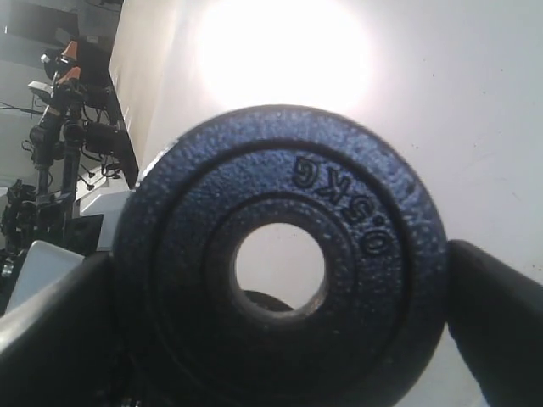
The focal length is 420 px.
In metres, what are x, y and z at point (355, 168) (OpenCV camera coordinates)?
(0.022, -0.004, 0.111)

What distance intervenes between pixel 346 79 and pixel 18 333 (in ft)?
1.039

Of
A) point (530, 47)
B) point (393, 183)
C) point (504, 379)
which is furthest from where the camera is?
point (530, 47)

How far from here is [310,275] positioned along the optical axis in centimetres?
34.3

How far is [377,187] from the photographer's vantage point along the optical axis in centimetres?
11.1

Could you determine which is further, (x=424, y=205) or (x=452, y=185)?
(x=452, y=185)

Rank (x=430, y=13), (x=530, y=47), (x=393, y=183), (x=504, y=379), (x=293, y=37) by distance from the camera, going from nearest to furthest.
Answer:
(x=504, y=379), (x=393, y=183), (x=530, y=47), (x=430, y=13), (x=293, y=37)

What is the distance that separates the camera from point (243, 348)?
4.47 inches

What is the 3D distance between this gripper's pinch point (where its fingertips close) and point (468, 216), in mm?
154

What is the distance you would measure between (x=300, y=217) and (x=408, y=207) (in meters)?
0.029

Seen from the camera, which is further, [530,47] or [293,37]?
[293,37]

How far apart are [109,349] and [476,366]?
9.2cm

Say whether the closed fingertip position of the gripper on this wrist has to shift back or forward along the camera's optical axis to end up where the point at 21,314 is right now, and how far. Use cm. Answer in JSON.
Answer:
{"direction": "back", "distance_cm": 2.7}

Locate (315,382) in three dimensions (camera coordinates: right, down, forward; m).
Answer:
(0.012, 0.053, 0.113)

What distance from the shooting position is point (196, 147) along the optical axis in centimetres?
11.1

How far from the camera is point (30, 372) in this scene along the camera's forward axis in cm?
8.1

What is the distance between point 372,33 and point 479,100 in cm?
12.7

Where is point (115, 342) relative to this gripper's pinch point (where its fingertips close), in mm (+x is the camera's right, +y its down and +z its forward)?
(-46, 11, 0)

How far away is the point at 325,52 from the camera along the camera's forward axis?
15.48 inches

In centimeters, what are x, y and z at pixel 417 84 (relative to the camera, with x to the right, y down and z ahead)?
(9.9, -6.7, 28.3)

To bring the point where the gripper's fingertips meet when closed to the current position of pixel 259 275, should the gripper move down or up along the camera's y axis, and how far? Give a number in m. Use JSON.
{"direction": "down", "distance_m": 0.057}

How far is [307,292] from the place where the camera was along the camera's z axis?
1.119ft

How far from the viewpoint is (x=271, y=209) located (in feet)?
0.369

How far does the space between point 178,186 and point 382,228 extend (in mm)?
56

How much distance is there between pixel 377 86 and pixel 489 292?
248 mm

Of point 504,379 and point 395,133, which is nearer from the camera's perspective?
point 504,379

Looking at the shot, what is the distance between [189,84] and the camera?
779 mm
